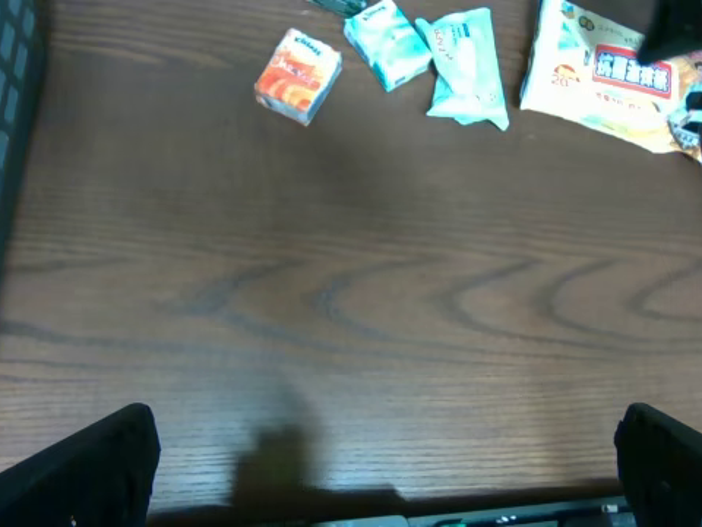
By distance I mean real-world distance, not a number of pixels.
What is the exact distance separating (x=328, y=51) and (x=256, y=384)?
0.30m

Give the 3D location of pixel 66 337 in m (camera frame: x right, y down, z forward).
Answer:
(-0.219, 0.057, 0.380)

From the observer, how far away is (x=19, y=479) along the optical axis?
0.233ft

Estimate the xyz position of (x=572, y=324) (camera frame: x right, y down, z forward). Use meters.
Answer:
(0.207, 0.057, 0.430)

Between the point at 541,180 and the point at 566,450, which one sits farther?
the point at 541,180

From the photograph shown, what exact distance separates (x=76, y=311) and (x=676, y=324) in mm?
537

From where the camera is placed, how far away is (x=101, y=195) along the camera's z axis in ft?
1.33

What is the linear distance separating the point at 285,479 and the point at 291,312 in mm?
132

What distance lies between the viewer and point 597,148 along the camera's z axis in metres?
0.47

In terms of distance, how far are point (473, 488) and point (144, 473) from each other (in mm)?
358

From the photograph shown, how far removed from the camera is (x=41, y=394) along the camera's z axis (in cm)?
37.0

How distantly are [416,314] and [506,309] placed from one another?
86 millimetres

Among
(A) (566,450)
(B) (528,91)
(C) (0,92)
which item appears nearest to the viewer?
(C) (0,92)

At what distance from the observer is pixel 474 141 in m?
0.46

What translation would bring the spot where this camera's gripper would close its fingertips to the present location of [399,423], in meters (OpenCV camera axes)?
(0.036, 0.100, 0.300)

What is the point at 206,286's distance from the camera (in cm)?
40.0

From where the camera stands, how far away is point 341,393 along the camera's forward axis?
39.5 centimetres

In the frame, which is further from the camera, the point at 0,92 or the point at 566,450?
the point at 566,450

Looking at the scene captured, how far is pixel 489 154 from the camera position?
0.46 meters

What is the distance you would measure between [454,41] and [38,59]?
1.182ft

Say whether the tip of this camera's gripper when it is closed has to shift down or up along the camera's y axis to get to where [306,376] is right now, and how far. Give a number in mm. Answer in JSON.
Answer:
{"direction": "down", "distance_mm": 59}

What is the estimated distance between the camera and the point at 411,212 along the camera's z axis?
0.43m

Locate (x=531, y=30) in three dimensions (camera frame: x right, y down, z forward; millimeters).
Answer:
(193, -249, 492)

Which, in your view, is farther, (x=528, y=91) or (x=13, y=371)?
(x=528, y=91)

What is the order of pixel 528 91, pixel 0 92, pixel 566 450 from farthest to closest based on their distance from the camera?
pixel 528 91, pixel 566 450, pixel 0 92

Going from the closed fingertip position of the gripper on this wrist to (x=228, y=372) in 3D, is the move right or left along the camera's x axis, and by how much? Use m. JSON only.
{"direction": "left", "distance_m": 0.103}

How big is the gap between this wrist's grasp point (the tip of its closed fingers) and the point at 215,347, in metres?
0.32
